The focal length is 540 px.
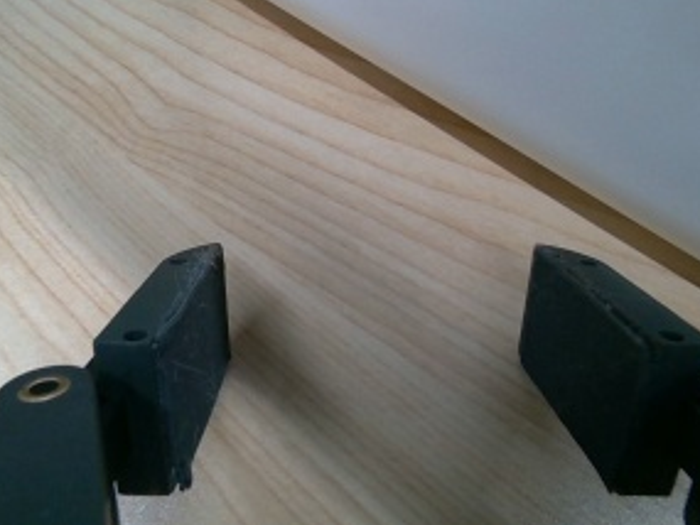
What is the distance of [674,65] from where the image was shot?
87 mm

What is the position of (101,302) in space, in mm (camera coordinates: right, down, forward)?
(-52, 8, 110)

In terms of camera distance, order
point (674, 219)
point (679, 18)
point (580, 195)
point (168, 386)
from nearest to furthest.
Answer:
point (168, 386) → point (679, 18) → point (674, 219) → point (580, 195)

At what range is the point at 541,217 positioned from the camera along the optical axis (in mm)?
123

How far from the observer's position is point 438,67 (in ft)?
0.391

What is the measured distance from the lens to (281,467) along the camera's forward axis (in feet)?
0.311

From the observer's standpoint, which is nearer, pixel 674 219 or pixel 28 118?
pixel 674 219

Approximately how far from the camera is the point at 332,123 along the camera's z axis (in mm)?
136

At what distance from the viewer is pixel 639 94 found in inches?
3.67

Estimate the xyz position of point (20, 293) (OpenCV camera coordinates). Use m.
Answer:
(-0.070, 0.007, 0.110)

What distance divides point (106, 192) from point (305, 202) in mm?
47

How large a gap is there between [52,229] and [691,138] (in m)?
0.129

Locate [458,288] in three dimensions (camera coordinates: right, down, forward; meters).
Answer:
(0.023, 0.005, 0.114)

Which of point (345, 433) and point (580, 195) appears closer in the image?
point (345, 433)

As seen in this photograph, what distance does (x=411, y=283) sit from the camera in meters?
0.114

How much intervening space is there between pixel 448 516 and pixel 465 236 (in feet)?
0.189

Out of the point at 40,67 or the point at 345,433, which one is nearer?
the point at 345,433

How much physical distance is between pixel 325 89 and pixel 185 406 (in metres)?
0.097

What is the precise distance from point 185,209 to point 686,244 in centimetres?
10.6

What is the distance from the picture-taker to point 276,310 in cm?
11.0

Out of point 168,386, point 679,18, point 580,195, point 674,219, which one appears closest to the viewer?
point 168,386

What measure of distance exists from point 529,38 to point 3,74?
13.5 cm

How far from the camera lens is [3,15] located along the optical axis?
154 millimetres
